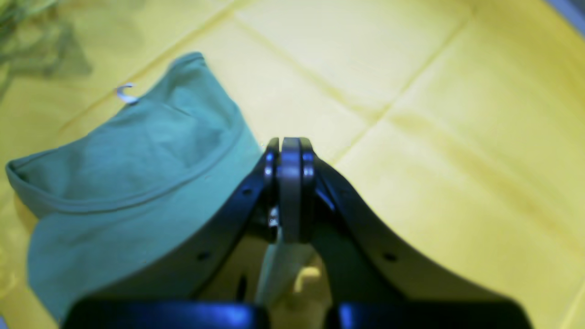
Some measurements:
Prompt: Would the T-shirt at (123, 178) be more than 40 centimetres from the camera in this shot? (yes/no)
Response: no

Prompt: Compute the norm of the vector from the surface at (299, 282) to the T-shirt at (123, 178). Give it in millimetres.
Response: around 180 millimetres

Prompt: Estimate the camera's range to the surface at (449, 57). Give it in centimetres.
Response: around 29.5 centimetres

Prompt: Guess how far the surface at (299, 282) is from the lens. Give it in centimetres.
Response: around 19.5 centimetres

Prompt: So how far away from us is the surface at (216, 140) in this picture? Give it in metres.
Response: around 0.247 metres

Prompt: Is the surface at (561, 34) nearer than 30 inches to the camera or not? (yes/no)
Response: yes

